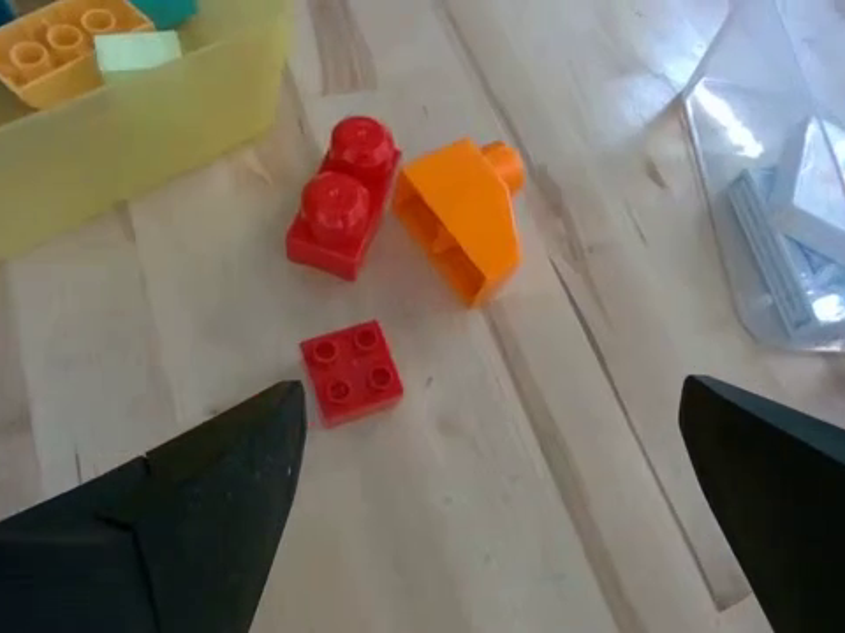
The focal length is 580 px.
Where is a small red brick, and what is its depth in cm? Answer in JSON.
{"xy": [352, 371], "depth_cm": 21.7}
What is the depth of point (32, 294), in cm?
22.1
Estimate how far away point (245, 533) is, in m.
0.082
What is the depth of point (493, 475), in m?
0.232
